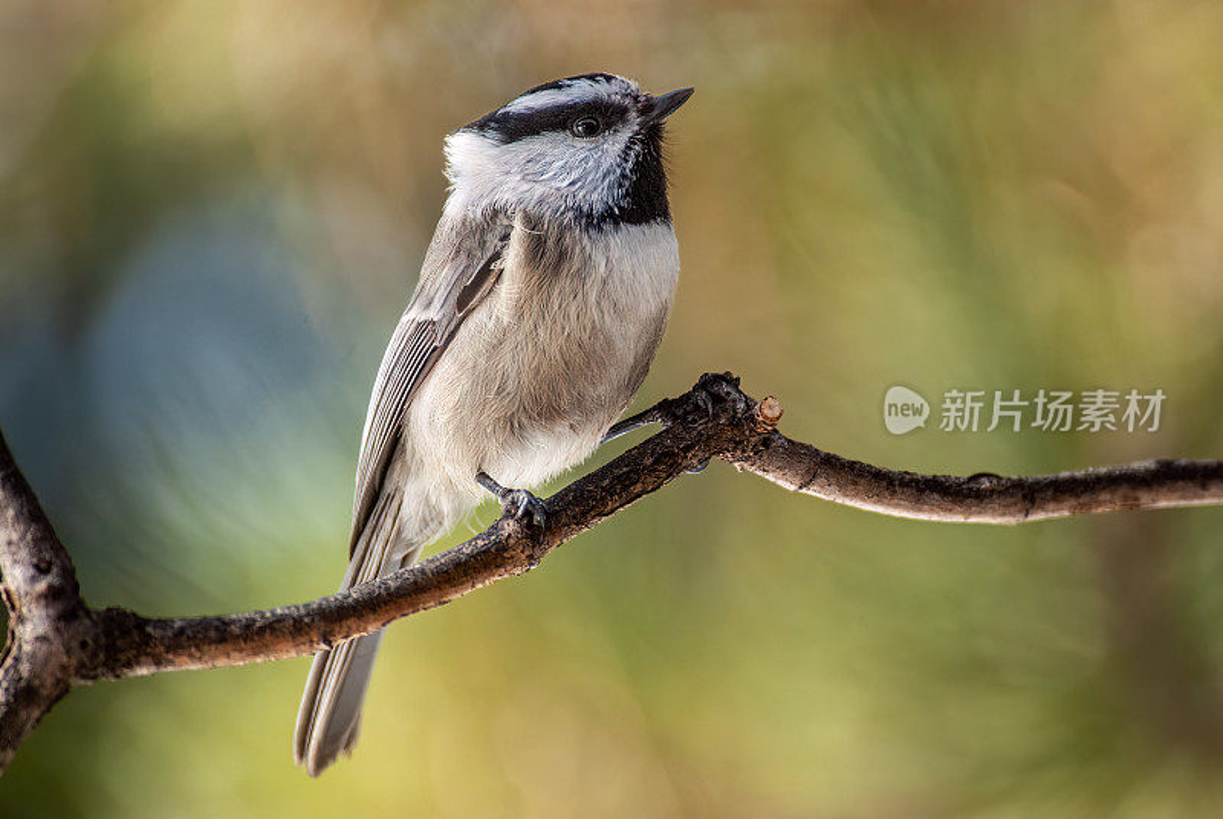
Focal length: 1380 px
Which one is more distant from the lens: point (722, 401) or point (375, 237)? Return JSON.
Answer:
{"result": "point (375, 237)"}
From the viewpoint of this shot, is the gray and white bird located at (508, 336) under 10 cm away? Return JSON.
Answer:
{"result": false}
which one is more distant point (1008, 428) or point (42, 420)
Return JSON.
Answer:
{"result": "point (42, 420)"}
